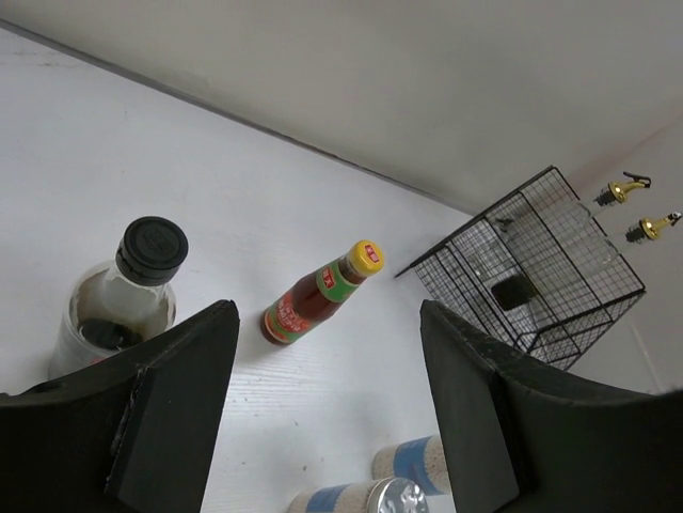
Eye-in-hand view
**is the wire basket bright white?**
no, it's black

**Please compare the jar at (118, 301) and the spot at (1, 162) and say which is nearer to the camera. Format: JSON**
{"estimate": "jar at (118, 301)"}

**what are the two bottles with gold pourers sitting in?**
the wire basket

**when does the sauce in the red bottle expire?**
can't tell from the photo

